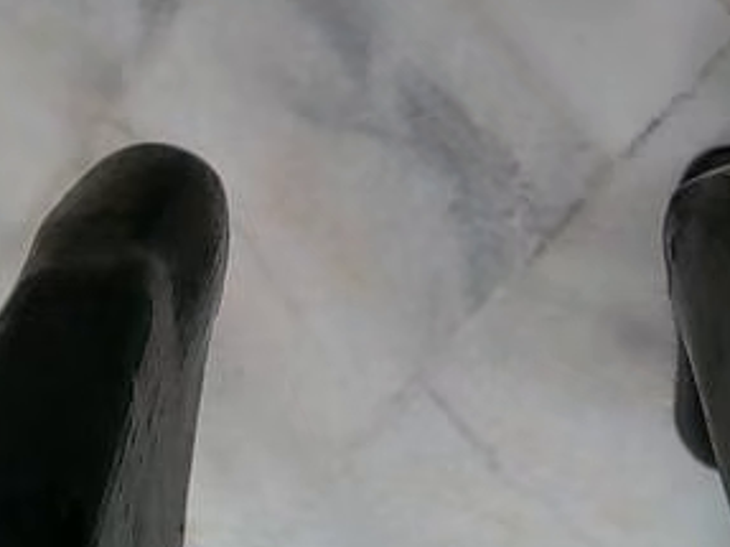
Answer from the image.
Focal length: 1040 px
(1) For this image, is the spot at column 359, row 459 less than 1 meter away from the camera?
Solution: Yes
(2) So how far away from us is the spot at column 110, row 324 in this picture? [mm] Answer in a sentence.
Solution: The spot at column 110, row 324 appears at a camera distance of 68 millimeters.
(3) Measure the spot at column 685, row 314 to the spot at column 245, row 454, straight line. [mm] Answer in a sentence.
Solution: The vector from the spot at column 685, row 314 to the spot at column 245, row 454 has a length of 627 millimeters.
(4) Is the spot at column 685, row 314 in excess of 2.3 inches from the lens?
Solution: Yes
